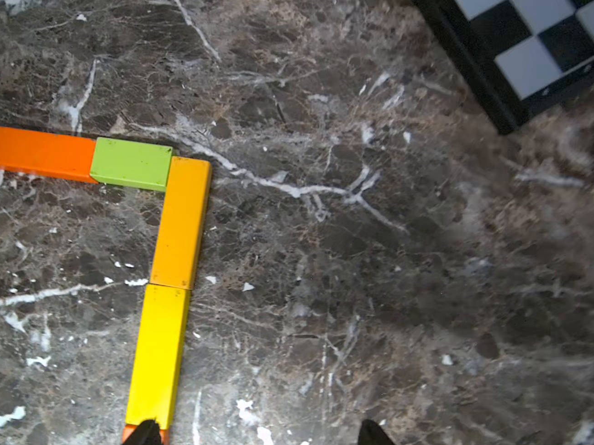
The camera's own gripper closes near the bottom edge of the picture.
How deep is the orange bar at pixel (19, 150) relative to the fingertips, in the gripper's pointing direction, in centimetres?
18.4cm.

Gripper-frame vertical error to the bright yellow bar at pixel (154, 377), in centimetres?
Down 7.6cm.

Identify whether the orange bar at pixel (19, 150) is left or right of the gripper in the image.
Left.

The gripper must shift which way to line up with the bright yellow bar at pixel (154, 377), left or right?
Left.

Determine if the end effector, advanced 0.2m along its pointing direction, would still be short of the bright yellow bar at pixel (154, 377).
No.

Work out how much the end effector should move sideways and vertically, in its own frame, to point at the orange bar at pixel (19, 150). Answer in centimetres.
Left 18.5cm, up 5.1cm.

